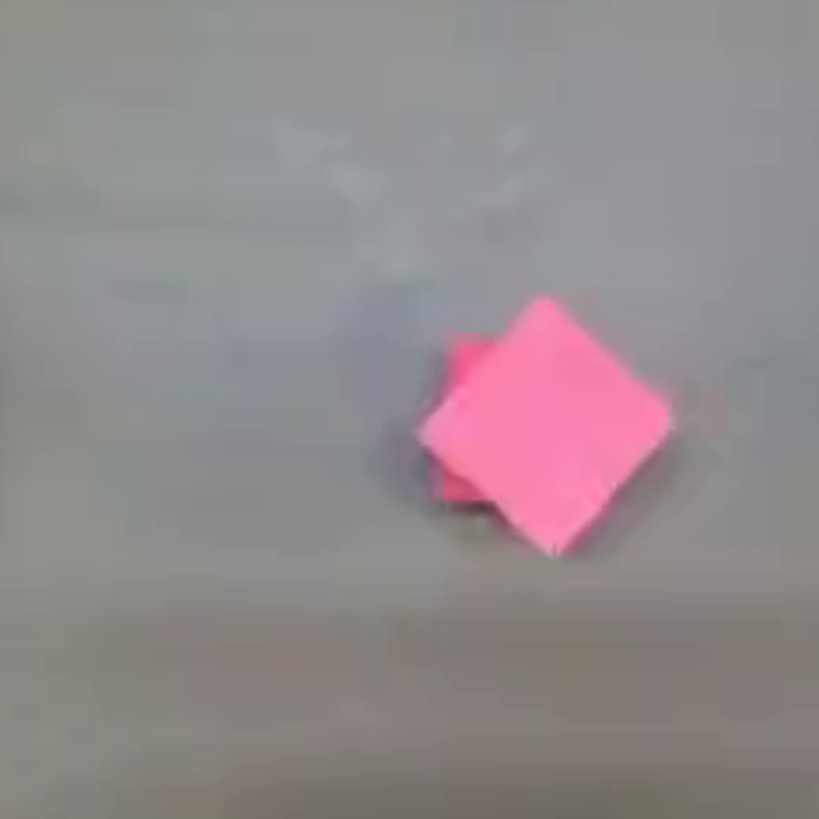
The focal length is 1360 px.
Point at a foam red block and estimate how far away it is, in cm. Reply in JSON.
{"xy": [551, 425], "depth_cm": 43.1}
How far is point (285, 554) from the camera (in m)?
0.557
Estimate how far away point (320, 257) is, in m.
0.541
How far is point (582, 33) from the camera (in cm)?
53.2
